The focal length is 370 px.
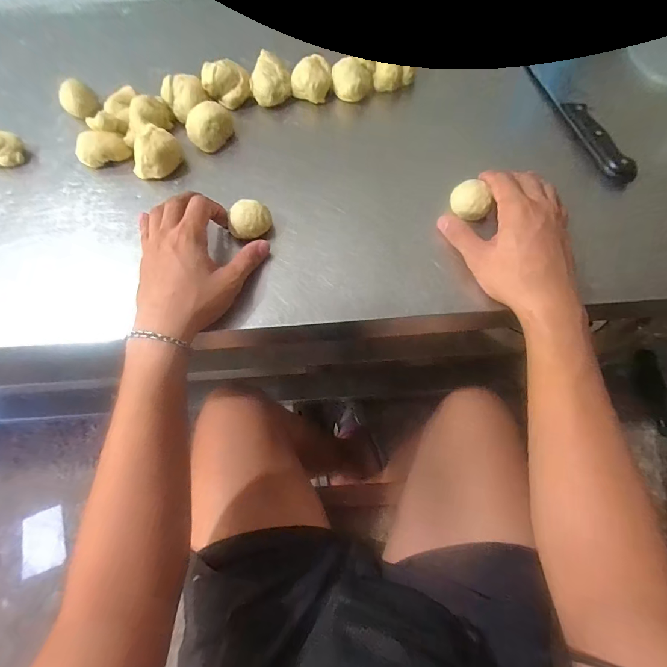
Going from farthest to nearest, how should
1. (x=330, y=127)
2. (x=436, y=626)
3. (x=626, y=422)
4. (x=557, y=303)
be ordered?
(x=626, y=422), (x=330, y=127), (x=436, y=626), (x=557, y=303)

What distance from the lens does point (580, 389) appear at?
31.2 cm

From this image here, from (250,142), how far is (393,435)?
833mm

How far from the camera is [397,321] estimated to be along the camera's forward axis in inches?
18.45

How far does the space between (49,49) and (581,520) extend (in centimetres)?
85.8

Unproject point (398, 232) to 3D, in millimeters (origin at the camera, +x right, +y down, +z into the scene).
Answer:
(72, -113, 414)

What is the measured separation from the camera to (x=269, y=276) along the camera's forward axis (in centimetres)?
39.1

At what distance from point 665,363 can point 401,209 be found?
1.112 m

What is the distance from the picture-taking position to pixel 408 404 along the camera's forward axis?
1.048 m

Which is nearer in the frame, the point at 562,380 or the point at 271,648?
the point at 562,380

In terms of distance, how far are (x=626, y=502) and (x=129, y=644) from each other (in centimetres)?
40.2

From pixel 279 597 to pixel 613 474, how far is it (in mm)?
367

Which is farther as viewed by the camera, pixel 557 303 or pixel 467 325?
pixel 467 325

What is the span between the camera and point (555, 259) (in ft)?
1.072

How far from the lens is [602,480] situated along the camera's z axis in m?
0.303

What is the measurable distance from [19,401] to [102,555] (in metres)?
1.135

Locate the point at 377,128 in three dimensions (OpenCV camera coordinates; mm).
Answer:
(59, -275, 500)

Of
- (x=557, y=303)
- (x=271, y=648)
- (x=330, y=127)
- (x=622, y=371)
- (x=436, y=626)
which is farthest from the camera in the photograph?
(x=622, y=371)

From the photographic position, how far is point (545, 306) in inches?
12.50

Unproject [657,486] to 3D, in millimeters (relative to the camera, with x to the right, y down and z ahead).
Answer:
(869, 409, 999)

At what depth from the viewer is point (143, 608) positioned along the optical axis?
0.298m

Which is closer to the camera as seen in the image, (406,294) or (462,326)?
(406,294)

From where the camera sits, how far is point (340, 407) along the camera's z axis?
41.70 inches
